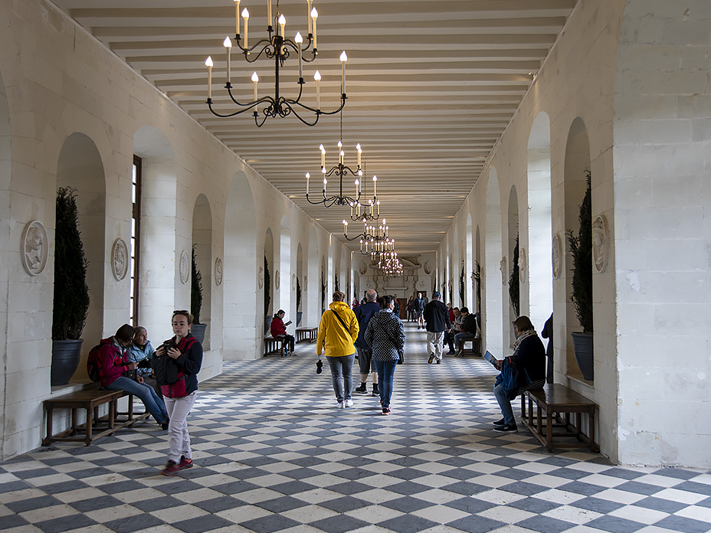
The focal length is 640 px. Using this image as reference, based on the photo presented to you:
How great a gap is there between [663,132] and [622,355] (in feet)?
5.86

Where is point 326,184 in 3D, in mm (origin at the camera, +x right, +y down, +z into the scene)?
(-672, -1955, 15447)

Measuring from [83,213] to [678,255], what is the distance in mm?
6121

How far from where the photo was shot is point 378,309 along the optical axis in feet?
26.9

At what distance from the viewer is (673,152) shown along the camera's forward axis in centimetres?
493

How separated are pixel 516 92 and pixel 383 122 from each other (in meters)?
2.23

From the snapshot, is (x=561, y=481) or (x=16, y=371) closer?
(x=561, y=481)

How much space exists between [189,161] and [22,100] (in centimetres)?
421

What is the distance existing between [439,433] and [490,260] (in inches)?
303

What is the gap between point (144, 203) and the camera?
937cm

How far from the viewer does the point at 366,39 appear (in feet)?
22.2

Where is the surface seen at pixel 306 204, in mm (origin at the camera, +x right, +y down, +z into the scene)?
(-1426, -1837, 19227)

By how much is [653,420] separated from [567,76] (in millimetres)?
3464

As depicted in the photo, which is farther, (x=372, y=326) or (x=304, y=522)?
(x=372, y=326)

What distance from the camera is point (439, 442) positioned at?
231 inches

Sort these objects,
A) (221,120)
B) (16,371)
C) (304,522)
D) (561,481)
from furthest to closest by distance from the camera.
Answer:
(221,120)
(16,371)
(561,481)
(304,522)

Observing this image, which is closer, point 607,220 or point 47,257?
point 607,220

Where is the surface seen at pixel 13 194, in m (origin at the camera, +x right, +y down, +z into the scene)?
(-2.83, -0.60, 5.50)

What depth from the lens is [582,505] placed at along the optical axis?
157 inches

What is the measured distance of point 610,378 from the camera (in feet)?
16.7

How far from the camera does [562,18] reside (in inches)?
249

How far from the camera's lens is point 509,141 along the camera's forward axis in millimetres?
10221

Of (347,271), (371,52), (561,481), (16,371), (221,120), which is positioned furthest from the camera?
(347,271)
